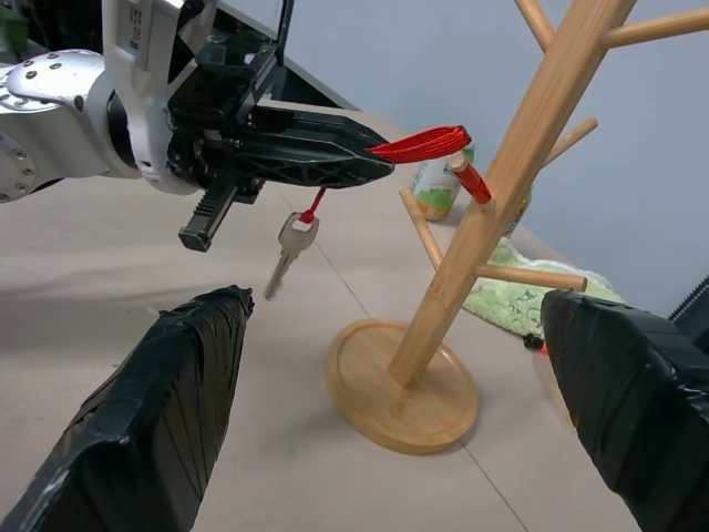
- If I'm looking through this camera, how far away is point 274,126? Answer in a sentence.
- It's about 0.212m away.
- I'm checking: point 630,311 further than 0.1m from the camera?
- No
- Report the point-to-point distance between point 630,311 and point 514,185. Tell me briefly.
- Roughly 0.168m.
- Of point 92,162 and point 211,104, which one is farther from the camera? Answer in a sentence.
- Point 92,162 is further away.
